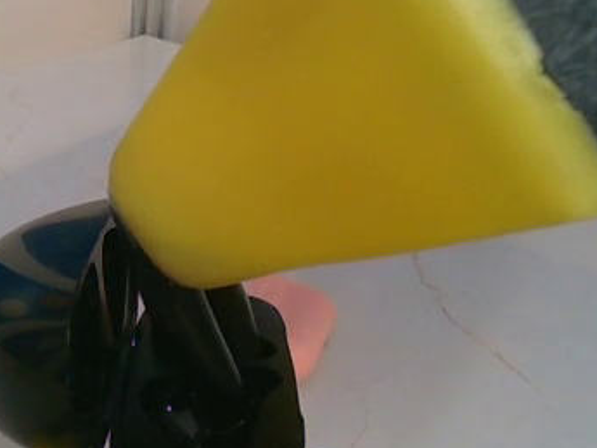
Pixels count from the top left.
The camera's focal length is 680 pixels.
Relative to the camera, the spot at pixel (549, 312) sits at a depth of 14.6 in.
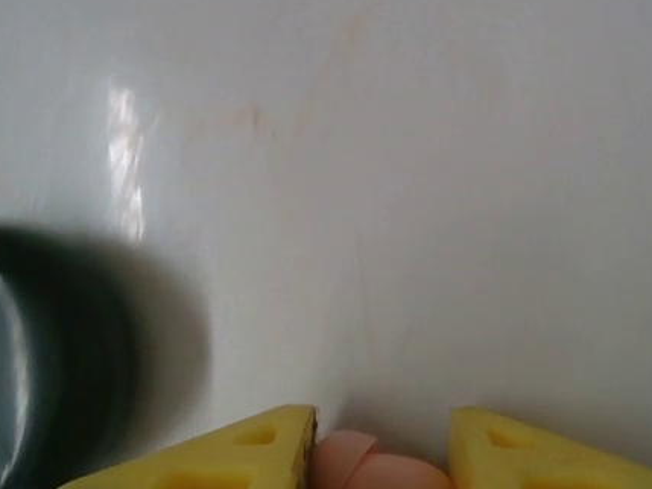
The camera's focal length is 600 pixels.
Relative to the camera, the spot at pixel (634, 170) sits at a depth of 3.5 in.
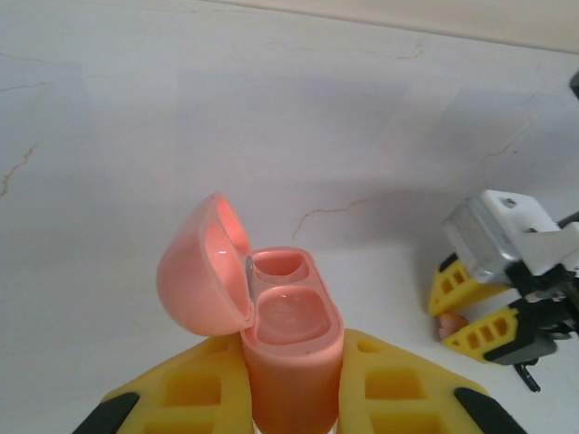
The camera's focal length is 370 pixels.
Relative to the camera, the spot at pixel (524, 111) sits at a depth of 19.3 in.
